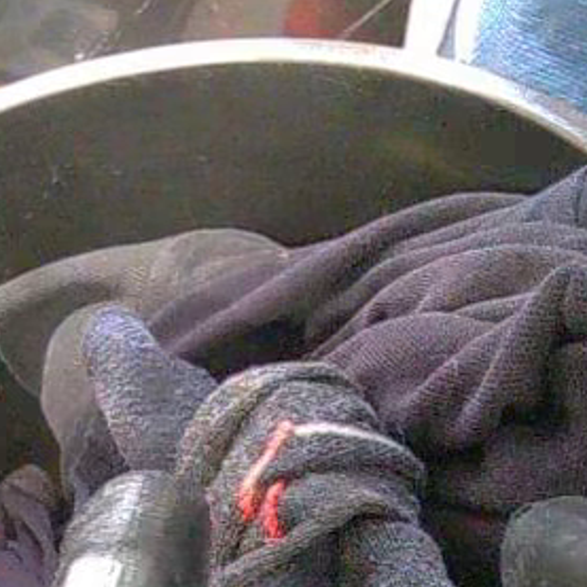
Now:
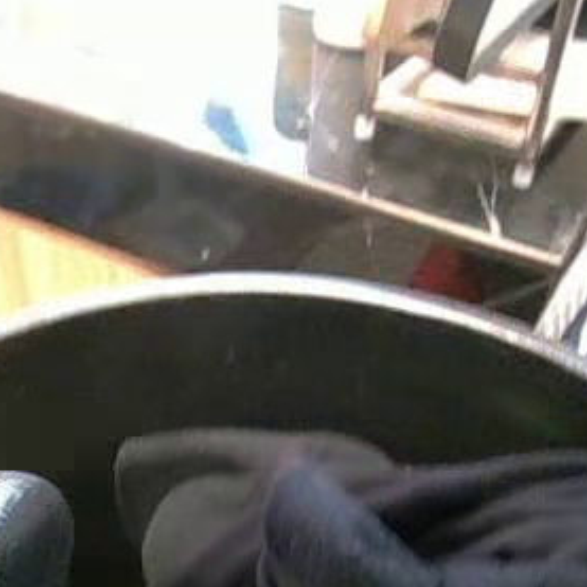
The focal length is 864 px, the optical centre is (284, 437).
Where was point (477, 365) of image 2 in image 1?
[324, 106]
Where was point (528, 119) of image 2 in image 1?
out of view
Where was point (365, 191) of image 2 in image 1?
out of view
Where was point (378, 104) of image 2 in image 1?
out of view
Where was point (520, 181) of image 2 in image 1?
out of view
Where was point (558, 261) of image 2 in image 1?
out of view
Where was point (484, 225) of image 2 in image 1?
out of view
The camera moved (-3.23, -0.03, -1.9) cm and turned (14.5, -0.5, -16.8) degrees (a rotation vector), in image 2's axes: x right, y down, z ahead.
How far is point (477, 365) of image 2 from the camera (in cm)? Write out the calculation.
In image 1: (324, 106)
Lens distortion: small
Without the rotation = (324, 106) rotated by (-14.5, 0.5, 16.8) degrees = (387, 361)
Parallax in x = 387 - 477 = -90 px
Pixels from centre = 387 - 284 = 103 px
Depth = (focal length × move right - pixels from centre × move ahead) / parallax = (864 × (-3.23) - 103 × (-1.9)) / (-90) = (-2790.72 - (-195.7)) / (-90) = -2595.02 / (-90) = 28.8 cm
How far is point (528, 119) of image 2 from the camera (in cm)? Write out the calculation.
In image 1: out of view, so can't triangulate
Depth by eye ≈ 46.9 cm
